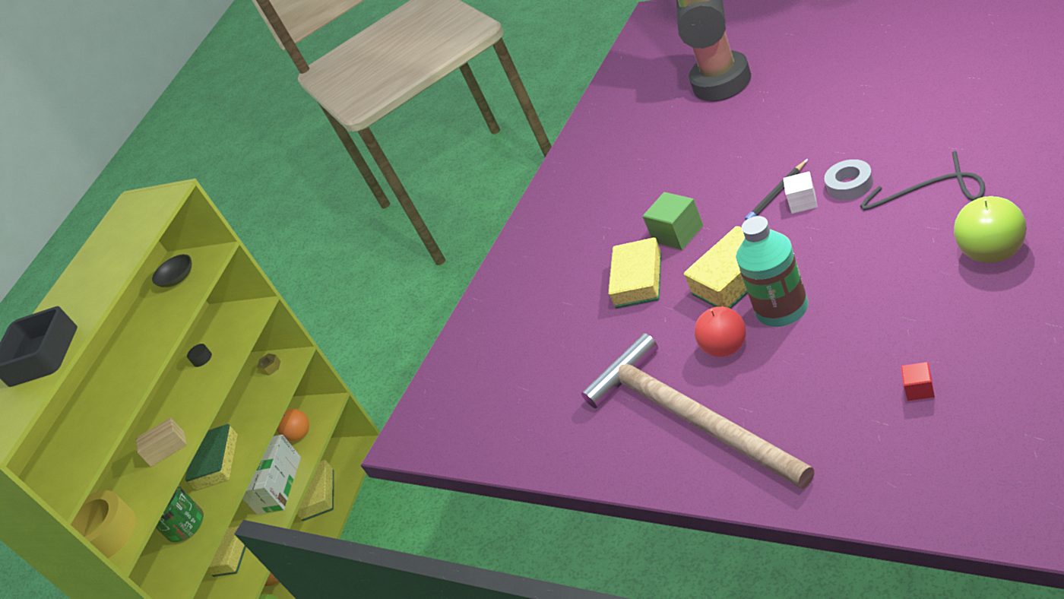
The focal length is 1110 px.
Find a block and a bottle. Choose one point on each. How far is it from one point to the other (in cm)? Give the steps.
Block: at (917, 381), depth ≈ 116.3 cm
Bottle: at (771, 274), depth ≈ 127.6 cm
Gap across the image ≈ 17.3 cm
Depth gap = 127.6 − 116.3 = 11.3 cm
Total distance = √(gap across the image² + depth gap²) = √(17.3² + 11.3²) = 20.7 cm
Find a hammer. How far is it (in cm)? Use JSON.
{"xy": [691, 412], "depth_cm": 125.5}
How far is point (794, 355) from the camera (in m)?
1.291
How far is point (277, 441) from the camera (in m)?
2.180
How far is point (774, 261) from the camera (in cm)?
126.9
